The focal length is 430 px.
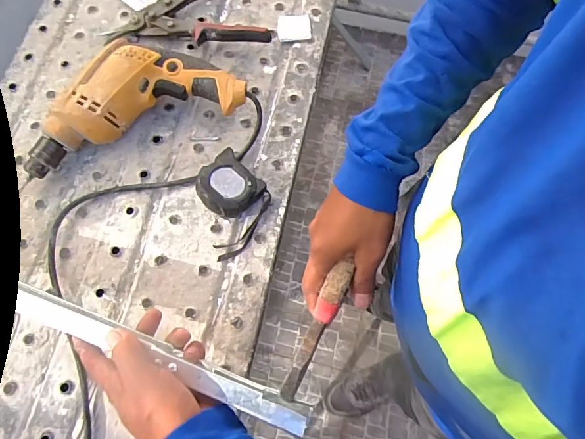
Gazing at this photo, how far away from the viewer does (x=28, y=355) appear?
45.5 cm

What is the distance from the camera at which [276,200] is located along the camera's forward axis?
523mm

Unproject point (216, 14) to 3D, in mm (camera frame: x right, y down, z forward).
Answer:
(-110, -296, 620)

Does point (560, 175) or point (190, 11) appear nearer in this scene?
point (560, 175)

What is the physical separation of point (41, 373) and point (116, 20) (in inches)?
18.70

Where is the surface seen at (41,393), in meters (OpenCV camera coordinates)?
(-0.259, 0.180, 0.443)

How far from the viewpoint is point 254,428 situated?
4.019 feet

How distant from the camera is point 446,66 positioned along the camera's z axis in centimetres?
31.6

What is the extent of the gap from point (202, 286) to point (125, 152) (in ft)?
0.656

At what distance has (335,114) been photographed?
162.5 cm

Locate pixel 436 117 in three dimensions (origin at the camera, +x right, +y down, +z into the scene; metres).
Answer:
(0.112, -0.080, 0.335)

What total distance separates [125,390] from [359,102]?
146.1cm

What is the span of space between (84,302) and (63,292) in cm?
2.8

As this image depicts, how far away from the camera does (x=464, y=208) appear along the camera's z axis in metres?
0.261

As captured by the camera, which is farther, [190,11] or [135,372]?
[190,11]

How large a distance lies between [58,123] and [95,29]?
0.638 ft

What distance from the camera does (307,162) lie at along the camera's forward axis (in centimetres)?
153.3

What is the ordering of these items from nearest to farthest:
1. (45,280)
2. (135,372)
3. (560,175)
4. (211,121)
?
1. (560,175)
2. (135,372)
3. (45,280)
4. (211,121)

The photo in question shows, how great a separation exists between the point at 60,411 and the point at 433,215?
1.352 feet

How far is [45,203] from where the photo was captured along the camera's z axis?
1.684 feet

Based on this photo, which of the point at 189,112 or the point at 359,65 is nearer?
the point at 189,112

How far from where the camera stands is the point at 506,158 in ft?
0.749

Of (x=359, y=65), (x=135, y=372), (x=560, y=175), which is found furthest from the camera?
(x=359, y=65)
